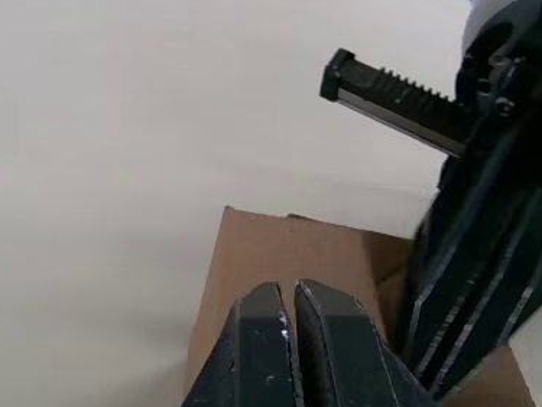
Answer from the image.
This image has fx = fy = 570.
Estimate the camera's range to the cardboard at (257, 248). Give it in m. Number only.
0.126

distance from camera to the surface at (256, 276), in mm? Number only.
116

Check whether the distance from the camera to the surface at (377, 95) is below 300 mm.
yep

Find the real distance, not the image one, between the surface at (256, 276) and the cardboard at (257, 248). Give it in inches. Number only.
0.4

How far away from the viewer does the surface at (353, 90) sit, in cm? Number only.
16.0

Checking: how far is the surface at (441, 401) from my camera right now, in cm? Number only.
10.5

